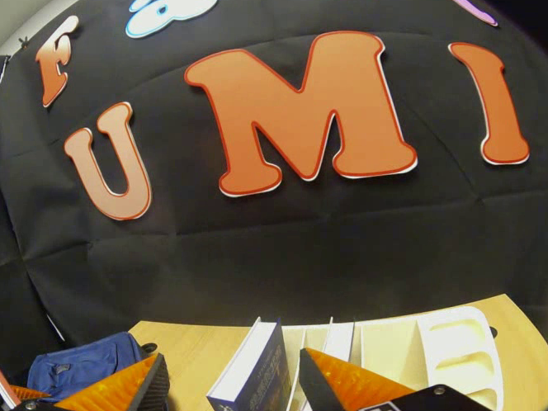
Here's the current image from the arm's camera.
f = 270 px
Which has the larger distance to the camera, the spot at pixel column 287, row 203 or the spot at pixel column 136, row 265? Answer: spot at pixel column 136, row 265
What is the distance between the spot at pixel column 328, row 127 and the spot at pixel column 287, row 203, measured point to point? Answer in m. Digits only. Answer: 0.169
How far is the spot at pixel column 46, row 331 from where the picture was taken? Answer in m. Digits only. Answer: 0.549
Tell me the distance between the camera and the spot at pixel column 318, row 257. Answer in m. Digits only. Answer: 0.510
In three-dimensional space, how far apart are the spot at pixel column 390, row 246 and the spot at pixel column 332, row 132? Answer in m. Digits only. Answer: 0.258
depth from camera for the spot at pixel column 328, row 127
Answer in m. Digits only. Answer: 0.402
